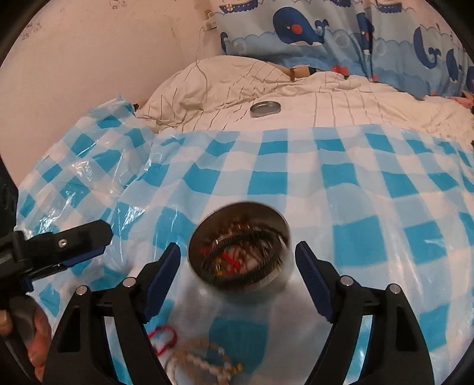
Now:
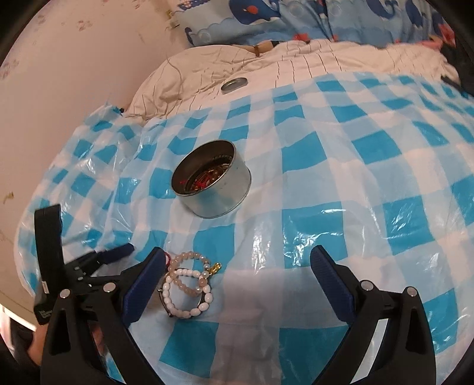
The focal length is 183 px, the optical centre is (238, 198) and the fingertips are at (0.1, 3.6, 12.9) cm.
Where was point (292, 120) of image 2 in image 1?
[344, 185]
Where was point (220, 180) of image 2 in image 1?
[262, 284]
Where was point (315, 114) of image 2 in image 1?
[367, 180]
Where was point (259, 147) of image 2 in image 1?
[302, 214]
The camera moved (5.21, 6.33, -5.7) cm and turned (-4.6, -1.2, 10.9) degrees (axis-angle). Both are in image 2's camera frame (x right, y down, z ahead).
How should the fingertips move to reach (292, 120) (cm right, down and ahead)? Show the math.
Same point in image 1: (344, 185)
Lens distortion: too large to triangulate
Estimated depth ~ 25.3 cm
Right of the camera ~ 8.3 cm
Down from the camera ~ -12.1 cm
Offset = (right, down, depth) - fingertips = (8.3, -12.1, 25.3) - (0.1, 3.6, 12.9) = (8.2, -15.7, 12.4) cm
Is that point where the fingertips would close? no
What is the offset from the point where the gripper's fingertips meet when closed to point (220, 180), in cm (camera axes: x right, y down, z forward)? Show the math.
Same point in image 1: (262, 284)
Lens distortion: small
Without the rotation = (262, 284) rotated by (4.6, 1.2, -10.9) degrees = (279, 261)
Parallax in y = 261 - 180 = 81 px
Pixels from centre = 261 - 198 = 63 px
Depth = (focal length * move down - pixels from centre * move ahead) / parallax = (183 * 6.33 - 63 * (-5.7)) / 81 = (1158.39 - (-359.1)) / 81 = 1517.49 / 81 = 18.7 cm
Right of the camera = (x - centre x) * depth / focal length = (220 - 238) * 18.7 / 183 = -1.8 cm
Down from the camera = (y - centre y) * depth / focal length = (180 - 198) * 18.7 / 183 = -1.8 cm
Offset = (right, down, depth) - fingertips = (-1.8, -1.8, 18.7) - (0.1, 3.6, 12.9) = (-1.9, -5.4, 5.8) cm
Is that point where the fingertips would close? no
